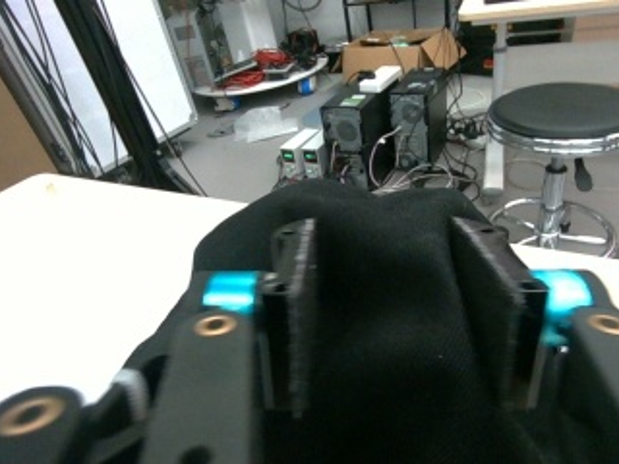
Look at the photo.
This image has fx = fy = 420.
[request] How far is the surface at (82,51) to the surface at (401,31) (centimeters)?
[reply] 208.5
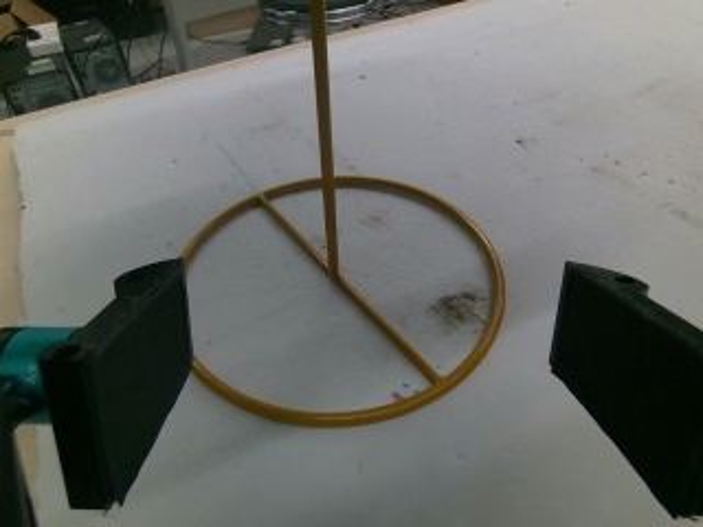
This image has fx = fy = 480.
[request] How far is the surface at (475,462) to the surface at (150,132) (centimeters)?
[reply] 33.7
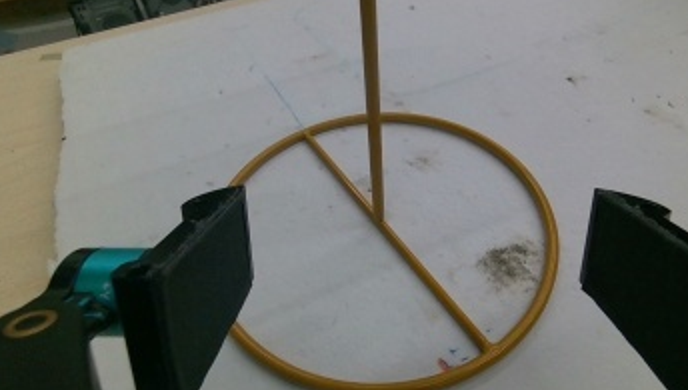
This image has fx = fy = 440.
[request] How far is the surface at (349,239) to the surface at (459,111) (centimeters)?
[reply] 12.4
